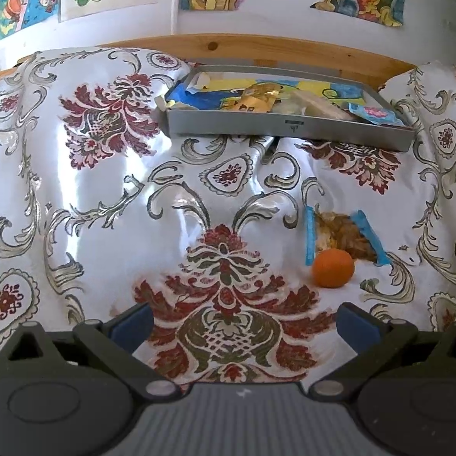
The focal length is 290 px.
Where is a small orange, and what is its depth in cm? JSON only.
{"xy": [333, 267], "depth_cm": 23.7}
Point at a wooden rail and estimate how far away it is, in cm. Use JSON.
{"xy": [262, 50], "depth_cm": 49.7}
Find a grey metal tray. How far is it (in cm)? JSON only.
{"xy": [235, 126], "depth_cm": 36.1}
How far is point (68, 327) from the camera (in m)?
0.172
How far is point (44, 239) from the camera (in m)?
0.217
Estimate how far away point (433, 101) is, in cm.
39.2
